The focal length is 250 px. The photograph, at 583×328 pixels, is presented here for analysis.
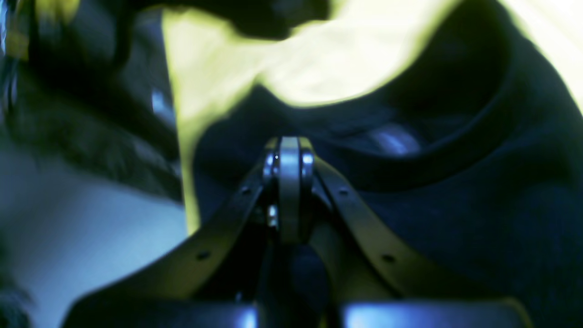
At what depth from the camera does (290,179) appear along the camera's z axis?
95 mm
